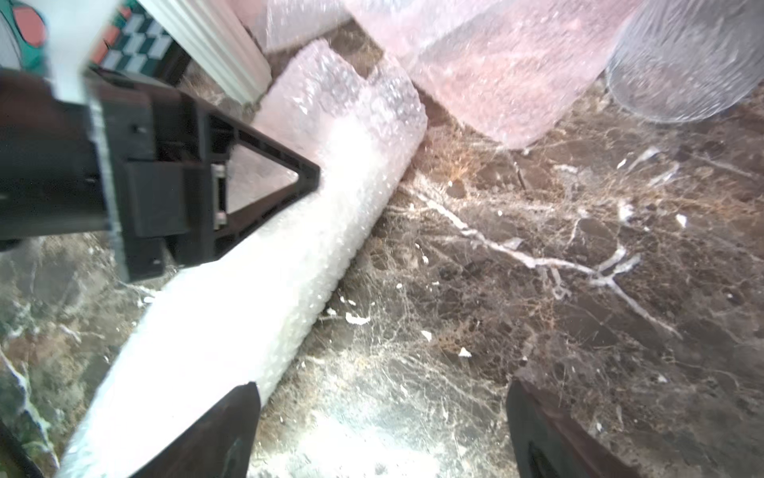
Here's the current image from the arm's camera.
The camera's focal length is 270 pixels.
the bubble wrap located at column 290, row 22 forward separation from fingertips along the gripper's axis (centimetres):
29
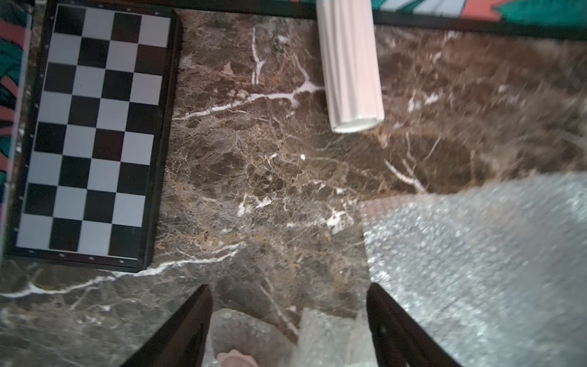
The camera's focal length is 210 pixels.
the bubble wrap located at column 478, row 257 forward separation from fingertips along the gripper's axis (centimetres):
12
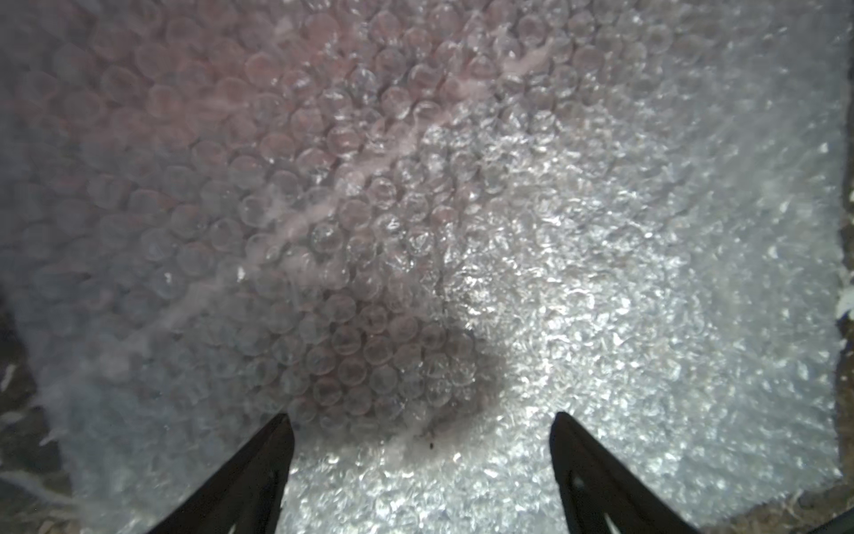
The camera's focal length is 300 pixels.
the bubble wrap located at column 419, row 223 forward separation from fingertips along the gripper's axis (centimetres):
3
